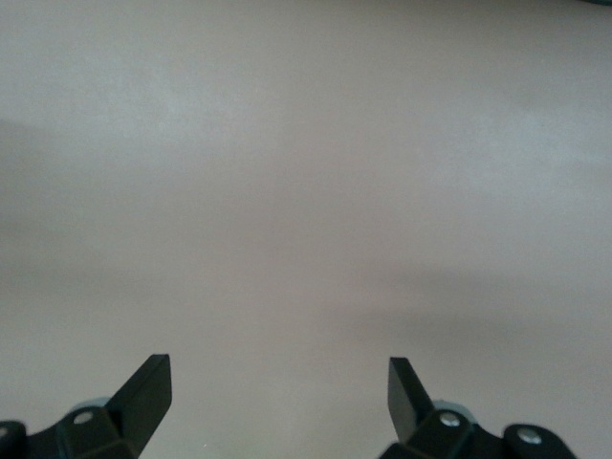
Need the camera-distance difference: the point at (226, 376) minus the point at (150, 420). Round it.
48 centimetres
Determine whether the point at (252, 375) or the point at (292, 15) is closer to the camera.
the point at (292, 15)
How far is the point at (280, 15) from where the picture was taken? Round it.
53 centimetres
At what distance from the camera does the point at (28, 316) appear? Round it.
59 centimetres
From the camera, how far is the point at (229, 305)? Round it.
59 centimetres
Tell me how far it is between the point at (150, 420) and the point at (280, 15). Round it.
55 centimetres
